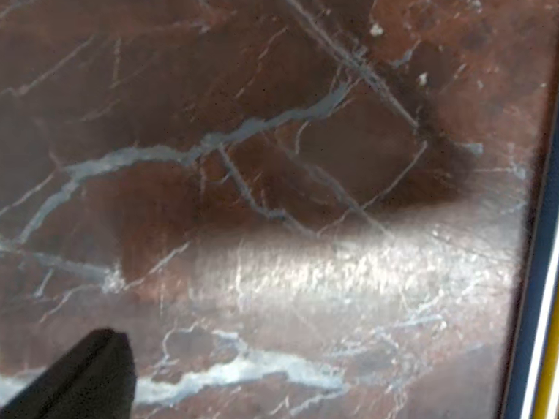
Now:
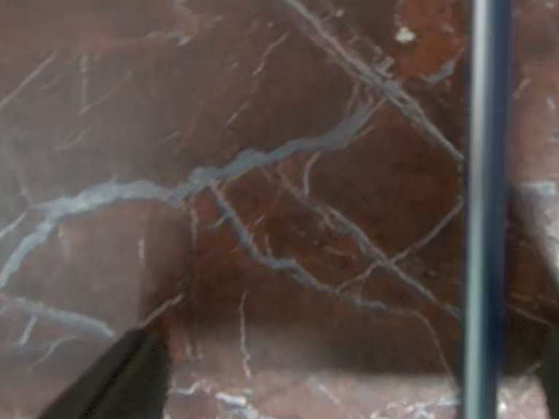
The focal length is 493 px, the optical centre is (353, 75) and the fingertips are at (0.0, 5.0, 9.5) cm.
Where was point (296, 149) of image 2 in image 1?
[290, 118]
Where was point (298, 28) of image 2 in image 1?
[296, 22]
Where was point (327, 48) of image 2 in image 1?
[318, 38]
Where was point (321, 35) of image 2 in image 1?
[314, 28]
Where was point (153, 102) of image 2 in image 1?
[175, 78]
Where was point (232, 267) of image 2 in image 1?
[232, 218]
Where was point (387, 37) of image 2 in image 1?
[363, 31]
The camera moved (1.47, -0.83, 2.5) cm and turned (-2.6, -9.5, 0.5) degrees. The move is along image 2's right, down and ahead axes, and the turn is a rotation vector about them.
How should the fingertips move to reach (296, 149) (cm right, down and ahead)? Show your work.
In image 1: (290, 118)
Lens distortion: small
Corrected for the turn = (290, 118) rotated by (2.6, 9.5, -0.5) degrees = (372, 95)
Disparity in x = 372 - 296 = 76 px
Pixels from centre = 372 - 353 = 19 px
Depth = (focal length * move right - pixels from centre * move ahead) / disparity = (493 * 1.47 - 19 * 2.5) / 76 = (724.71 - 47.5) / 76 = 677.21 / 76 = 8.9 cm
Right of the camera = (x - centre x) * depth / focal length = (296 - 353) * 8.9 / 493 = -1.0 cm
Down from the camera = (y - centre y) * depth / focal length = (149 - 75) * 8.9 / 493 = 1.3 cm
Offset = (right, down, depth) - fingertips = (-1.0, 1.3, 8.9) - (0.0, 5.0, 9.5) = (-1.0, -3.7, -0.6) cm
Is that point where the fingertips would close? no
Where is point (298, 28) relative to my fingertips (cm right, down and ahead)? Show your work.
In image 1: (296, 22)
Lens distortion: small
Corrected for the turn = (296, 22) rotated by (2.6, 9.5, -0.5) degrees = (377, 0)
Disparity in x = 377 - 298 = 79 px
Pixels from centre = 377 - 353 = 24 px
Depth = (focal length * move right - pixels from centre * move ahead) / disparity = (493 * 1.47 - 24 * 2.5) / 79 = (724.71 - 60) / 79 = 664.71 / 79 = 8.4 cm
Right of the camera = (x - centre x) * depth / focal length = (298 - 353) * 8.4 / 493 = -0.9 cm
Down from the camera = (y - centre y) * depth / focal length = (28 - 75) * 8.4 / 493 = -0.8 cm
Offset = (right, down, depth) - fingertips = (-0.9, -0.8, 8.4) - (0.0, 5.0, 9.5) = (-0.9, -5.8, -1.1) cm
Is that point where the fingertips would close? no
